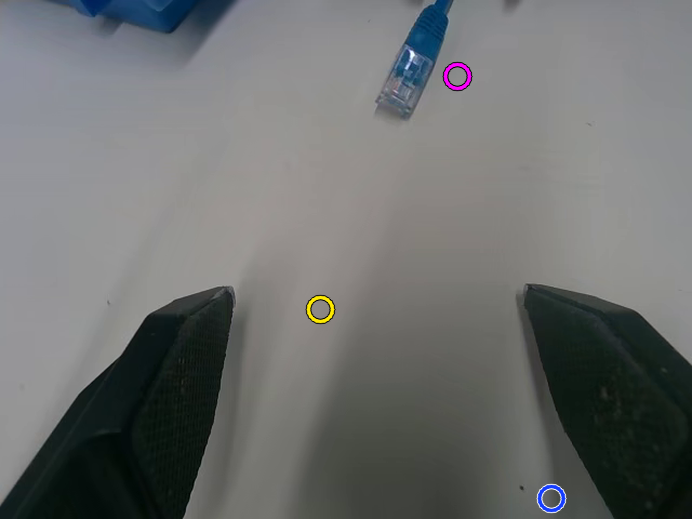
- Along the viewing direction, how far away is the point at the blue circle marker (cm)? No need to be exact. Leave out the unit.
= 8
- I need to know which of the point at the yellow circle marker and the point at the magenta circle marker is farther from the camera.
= point at the magenta circle marker
